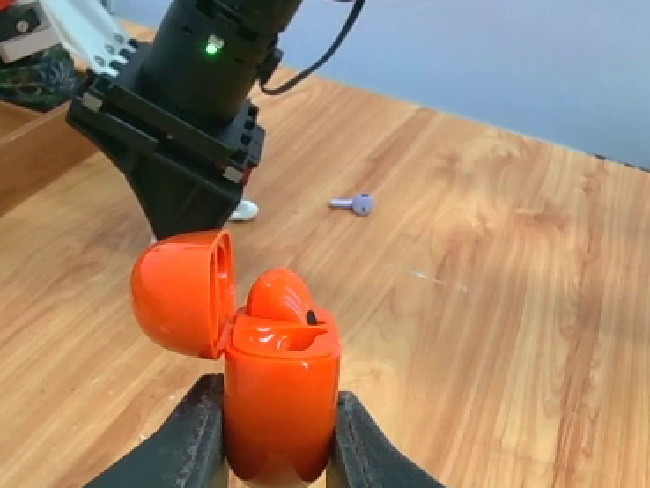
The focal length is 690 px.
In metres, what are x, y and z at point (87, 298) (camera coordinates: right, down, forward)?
(-0.140, 0.032, 0.396)

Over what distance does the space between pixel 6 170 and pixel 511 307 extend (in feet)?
1.128

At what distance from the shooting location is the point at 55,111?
0.485m

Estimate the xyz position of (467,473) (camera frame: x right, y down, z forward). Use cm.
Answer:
(7.0, 11.3, 33.4)

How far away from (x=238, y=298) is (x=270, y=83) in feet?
1.168

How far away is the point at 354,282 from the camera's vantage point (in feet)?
1.485

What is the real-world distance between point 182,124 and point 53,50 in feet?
0.735

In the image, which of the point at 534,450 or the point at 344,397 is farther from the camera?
the point at 534,450

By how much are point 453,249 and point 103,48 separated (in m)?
0.275

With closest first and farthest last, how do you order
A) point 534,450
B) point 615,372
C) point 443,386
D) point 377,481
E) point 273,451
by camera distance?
point 377,481 < point 273,451 < point 534,450 < point 443,386 < point 615,372

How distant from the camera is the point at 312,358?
11.1 cm

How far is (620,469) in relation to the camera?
0.353 meters

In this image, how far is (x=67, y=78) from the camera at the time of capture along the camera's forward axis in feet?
1.698

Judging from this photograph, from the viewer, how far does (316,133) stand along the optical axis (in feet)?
2.088

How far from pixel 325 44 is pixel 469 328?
50.2 cm

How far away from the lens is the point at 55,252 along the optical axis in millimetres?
428

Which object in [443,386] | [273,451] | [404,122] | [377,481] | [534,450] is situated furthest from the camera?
[404,122]

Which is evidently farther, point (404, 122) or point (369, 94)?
point (369, 94)

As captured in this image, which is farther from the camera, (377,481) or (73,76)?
(73,76)

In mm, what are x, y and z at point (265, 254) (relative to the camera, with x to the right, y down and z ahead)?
(-41, 8, 462)

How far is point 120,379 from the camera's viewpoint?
0.347 metres

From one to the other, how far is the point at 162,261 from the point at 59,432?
23.7 cm

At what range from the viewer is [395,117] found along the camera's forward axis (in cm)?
69.6
